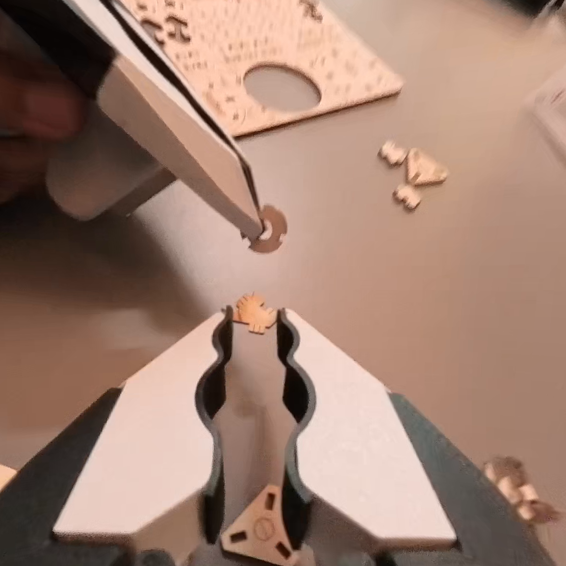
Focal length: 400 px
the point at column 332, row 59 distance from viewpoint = 12.6 inches
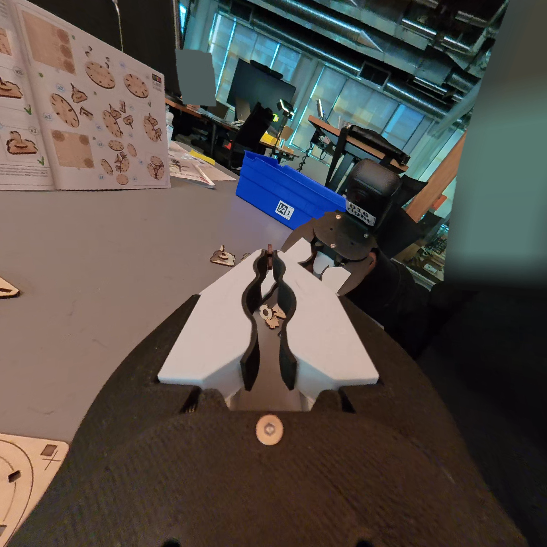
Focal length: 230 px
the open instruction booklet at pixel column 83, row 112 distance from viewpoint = 10.8 inches
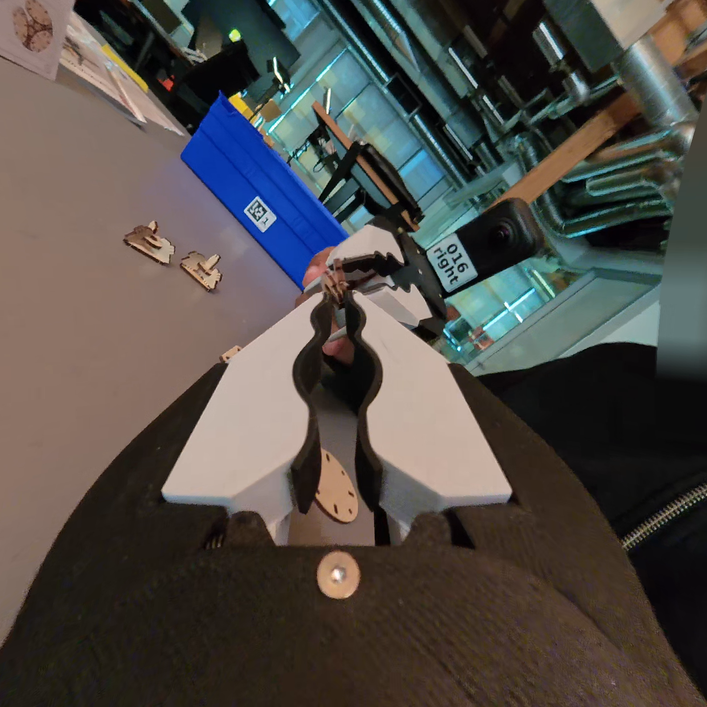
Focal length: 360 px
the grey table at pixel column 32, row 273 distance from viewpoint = 6.1 inches
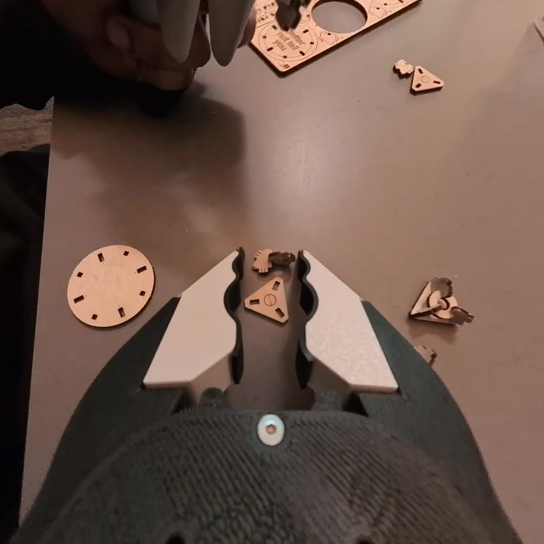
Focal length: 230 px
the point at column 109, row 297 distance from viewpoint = 5.7 inches
